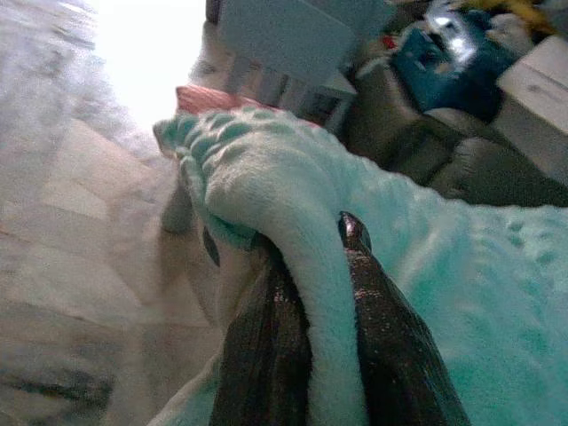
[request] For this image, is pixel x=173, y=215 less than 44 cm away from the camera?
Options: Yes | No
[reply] No
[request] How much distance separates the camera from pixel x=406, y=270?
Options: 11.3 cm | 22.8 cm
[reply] 11.3 cm
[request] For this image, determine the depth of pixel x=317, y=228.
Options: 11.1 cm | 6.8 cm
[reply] 6.8 cm
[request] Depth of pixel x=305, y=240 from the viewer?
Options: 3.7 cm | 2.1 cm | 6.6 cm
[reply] 6.6 cm
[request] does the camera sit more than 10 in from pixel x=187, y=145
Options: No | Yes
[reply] No
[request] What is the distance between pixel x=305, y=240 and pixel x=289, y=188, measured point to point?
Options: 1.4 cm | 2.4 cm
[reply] 1.4 cm
